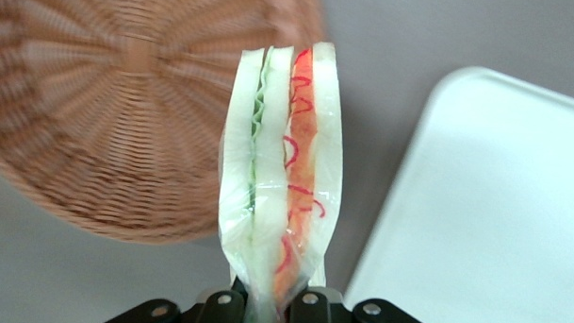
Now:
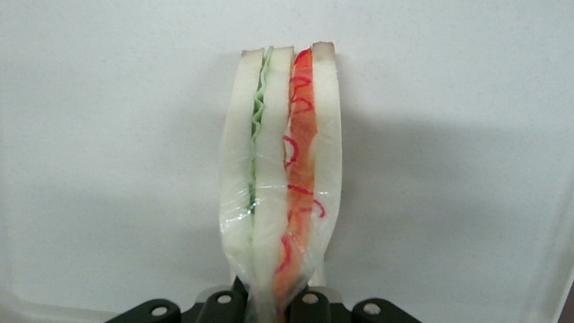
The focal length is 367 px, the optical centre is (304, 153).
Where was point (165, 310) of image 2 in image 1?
on the gripper
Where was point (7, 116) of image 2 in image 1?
[417, 196]
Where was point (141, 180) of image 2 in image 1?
[488, 254]
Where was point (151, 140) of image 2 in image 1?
[507, 231]
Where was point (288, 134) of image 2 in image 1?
moved
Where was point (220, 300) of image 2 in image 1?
on the gripper
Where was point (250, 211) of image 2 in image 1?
moved
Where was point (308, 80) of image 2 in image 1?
moved
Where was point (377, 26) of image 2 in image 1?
out of view
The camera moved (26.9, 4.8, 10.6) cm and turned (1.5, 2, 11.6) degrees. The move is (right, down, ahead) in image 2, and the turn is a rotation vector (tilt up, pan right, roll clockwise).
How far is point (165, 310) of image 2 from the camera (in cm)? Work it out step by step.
Same point in image 1: it moves with the camera, so can't triangulate
Depth by eye ~ 11.1 cm
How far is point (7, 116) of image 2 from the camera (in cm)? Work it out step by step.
Same point in image 1: (417, 196)
Lens distortion: small
Without the rotation = (417, 196) rotated by (-1.5, -2, -11.6) degrees = (411, 183)
Shift in x = 411 - 7 = 404 px
Pixels from centre = 411 - 304 = 107 px
Depth = (focal length * move right - pixels from centre * move ahead) / shift = (367 * 26.9 - 107 * 10.6) / 404 = (9872.3 - 1134.2) / 404 = 8738.1 / 404 = 21.6 cm
